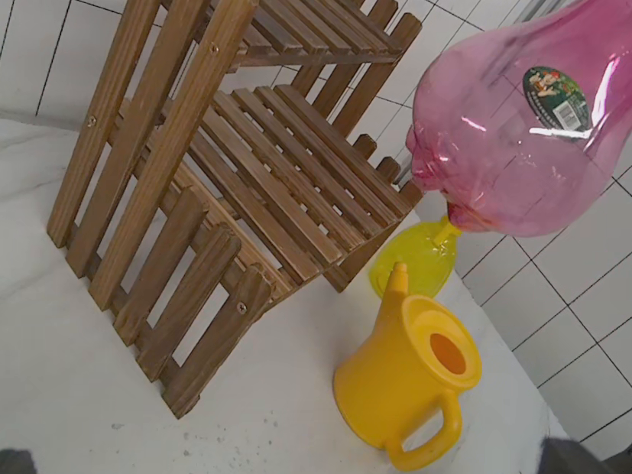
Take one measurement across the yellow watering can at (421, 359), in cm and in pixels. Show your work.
True span ≈ 14.1 cm
Edge pixels: (373, 446), (449, 311)
Apparent span = sqrt((449 - 373)^2 + (446 - 311)^2) = 155 px
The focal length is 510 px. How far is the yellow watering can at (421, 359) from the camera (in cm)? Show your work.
Depth = focal length * true span / apparent span = 510 * 14.1 / 155 = 46.4 cm
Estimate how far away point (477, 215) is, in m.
0.360
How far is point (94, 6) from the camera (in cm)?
54.4
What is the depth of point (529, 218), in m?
0.341
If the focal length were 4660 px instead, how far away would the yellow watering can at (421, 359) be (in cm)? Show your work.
Depth = focal length * true span / apparent span = 4660 * 14.1 / 155 = 423.9 cm
